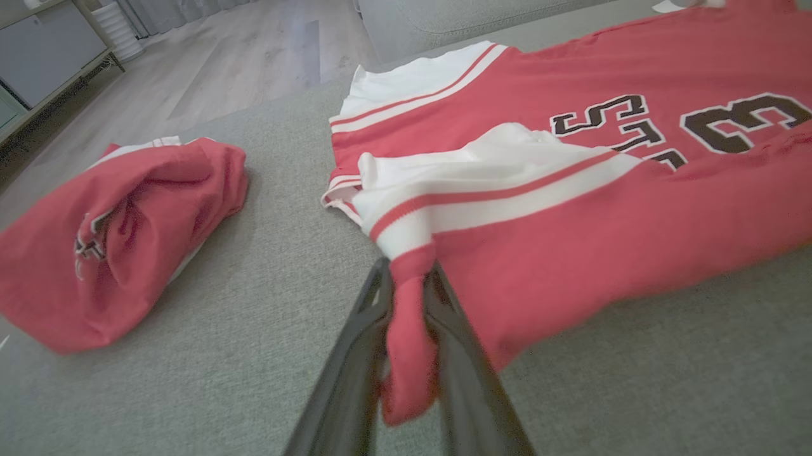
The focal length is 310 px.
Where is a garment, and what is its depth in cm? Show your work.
Pixel: (111, 235)
Edges: (75, 177), (166, 284)
Apparent size = √((166 - 75)² + (284 - 177)²) = 140 px
True size ≈ 7.4 cm
Depth = focal length · true size / apparent size = 310 · 7.4 / 140 = 16.4 cm
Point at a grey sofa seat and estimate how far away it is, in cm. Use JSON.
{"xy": [413, 26], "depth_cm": 54.8}
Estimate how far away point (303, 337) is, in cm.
15.2
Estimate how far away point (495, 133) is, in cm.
17.2
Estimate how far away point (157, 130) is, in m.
1.291
